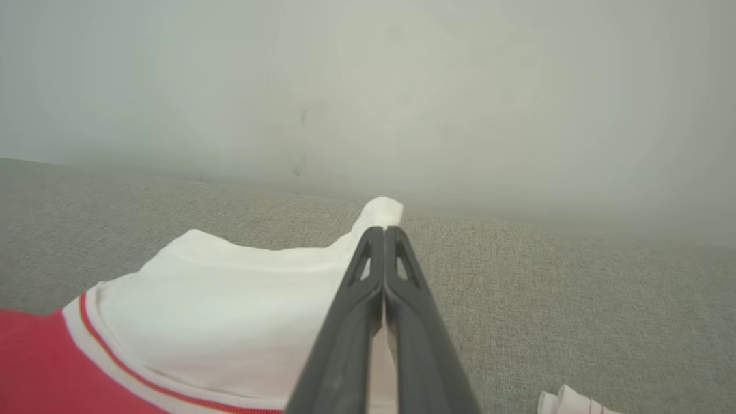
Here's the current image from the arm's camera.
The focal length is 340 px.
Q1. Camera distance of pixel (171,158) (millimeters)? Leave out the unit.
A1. 527

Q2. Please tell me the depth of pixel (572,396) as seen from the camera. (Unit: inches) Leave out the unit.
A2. 6.4

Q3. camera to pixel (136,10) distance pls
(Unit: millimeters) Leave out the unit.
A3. 374

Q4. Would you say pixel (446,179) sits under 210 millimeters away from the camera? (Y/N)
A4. N

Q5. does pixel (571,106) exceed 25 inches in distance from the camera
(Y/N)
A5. N

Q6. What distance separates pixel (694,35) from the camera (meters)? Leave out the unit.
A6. 0.247

